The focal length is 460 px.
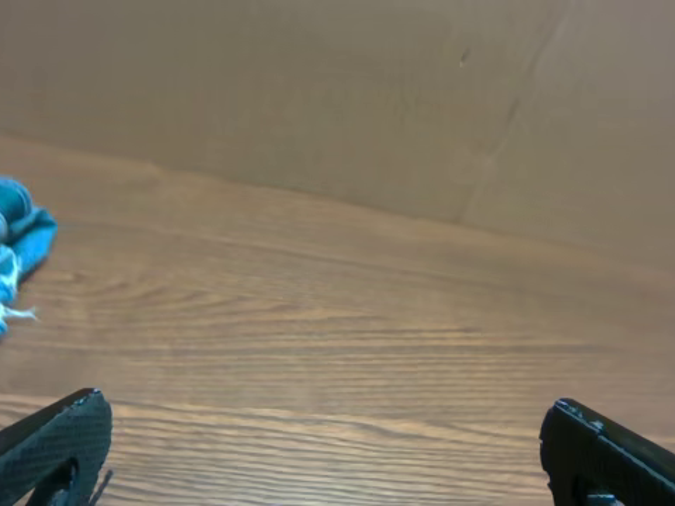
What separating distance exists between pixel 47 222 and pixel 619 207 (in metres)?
0.78

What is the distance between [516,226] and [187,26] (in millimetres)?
538

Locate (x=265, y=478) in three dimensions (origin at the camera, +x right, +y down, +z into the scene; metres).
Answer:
(-0.042, 0.130, 0.261)

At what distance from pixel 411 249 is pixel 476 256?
101mm

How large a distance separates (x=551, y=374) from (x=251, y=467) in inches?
11.97

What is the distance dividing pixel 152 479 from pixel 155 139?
0.42 m

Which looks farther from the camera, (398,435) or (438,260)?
(438,260)

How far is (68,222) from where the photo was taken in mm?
412

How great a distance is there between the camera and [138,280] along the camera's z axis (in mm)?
373

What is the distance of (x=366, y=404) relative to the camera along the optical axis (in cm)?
33.3

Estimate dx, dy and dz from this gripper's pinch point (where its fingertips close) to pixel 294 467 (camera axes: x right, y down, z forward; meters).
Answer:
(-0.023, 0.095, 0.177)

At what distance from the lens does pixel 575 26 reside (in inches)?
22.15

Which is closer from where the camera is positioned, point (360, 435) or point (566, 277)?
point (360, 435)

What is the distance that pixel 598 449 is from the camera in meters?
0.08

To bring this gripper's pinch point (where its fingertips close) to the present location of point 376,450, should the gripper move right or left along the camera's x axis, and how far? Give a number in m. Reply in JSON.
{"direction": "right", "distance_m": 0.028}

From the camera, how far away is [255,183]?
1.983 ft

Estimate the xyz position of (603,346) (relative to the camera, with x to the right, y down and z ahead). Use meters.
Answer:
(0.296, 0.104, 0.508)

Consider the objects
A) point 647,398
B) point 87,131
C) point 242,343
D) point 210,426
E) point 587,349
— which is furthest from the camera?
point 87,131

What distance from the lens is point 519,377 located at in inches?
16.35

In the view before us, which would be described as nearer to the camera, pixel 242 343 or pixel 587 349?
pixel 242 343

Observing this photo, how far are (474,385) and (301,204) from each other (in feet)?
1.04

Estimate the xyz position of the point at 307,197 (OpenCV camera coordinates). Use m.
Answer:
(-0.041, -0.075, 0.616)

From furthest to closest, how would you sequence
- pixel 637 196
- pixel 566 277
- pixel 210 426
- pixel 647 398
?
pixel 637 196 > pixel 566 277 > pixel 647 398 > pixel 210 426

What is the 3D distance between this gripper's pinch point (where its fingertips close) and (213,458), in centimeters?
19.9

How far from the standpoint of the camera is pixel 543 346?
471 millimetres

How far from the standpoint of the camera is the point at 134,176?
1.728 feet

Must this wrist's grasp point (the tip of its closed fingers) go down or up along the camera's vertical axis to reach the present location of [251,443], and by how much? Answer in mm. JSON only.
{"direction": "down", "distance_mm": 83}
